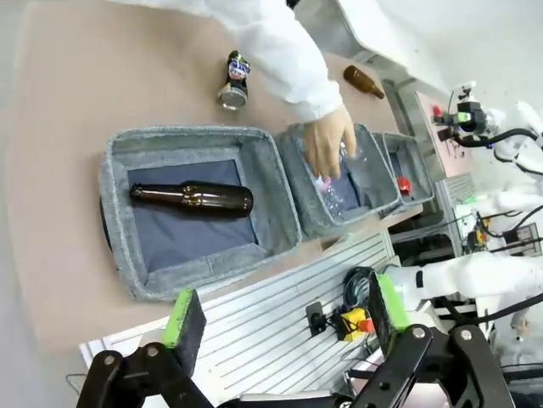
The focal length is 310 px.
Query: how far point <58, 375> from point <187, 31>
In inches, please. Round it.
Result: 28 in
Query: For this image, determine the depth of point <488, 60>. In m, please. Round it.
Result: 2.41 m
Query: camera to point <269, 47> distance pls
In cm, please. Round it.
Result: 43 cm
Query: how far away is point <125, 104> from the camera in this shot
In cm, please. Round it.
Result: 45 cm
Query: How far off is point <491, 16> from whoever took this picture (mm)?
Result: 2036 mm
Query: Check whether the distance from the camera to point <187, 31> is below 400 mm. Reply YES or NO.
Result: NO
